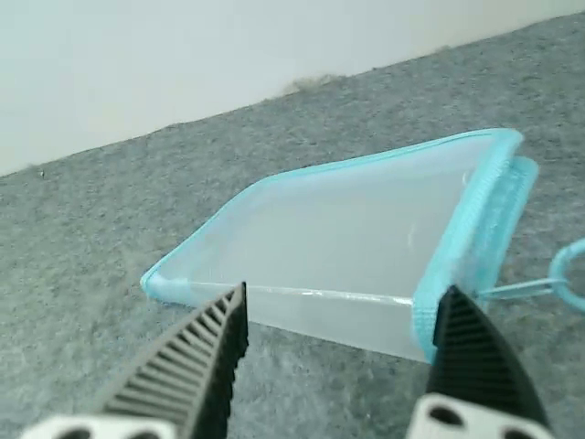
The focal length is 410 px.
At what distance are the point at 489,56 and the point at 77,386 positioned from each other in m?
0.415

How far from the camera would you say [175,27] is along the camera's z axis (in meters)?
0.382

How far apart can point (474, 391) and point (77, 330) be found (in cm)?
25.9

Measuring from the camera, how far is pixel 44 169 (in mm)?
421

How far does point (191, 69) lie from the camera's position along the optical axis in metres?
0.412

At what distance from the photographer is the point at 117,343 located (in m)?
0.254

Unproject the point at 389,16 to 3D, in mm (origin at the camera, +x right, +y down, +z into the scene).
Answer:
(96, -199, 403)

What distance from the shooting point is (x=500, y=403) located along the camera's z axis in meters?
0.076

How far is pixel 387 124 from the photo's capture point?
1.133 ft

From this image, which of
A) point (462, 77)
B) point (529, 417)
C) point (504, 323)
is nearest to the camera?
point (529, 417)

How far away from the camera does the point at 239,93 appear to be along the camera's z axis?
1.423ft

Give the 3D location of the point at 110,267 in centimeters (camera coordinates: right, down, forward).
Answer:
(-13.1, 3.3, 30.0)

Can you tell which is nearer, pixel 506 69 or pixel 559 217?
pixel 559 217

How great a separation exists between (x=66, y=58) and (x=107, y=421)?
406 mm

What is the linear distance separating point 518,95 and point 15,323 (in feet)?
1.346

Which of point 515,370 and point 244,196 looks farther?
point 244,196

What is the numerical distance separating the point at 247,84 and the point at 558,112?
0.280 m

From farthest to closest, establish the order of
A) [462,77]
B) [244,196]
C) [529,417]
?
1. [462,77]
2. [244,196]
3. [529,417]

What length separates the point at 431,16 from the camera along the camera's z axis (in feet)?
1.334

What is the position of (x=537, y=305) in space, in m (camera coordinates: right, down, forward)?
(0.125, 0.042, 0.210)

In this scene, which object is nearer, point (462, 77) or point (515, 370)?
point (515, 370)

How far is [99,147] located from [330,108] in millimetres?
239

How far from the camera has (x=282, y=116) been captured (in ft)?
1.280
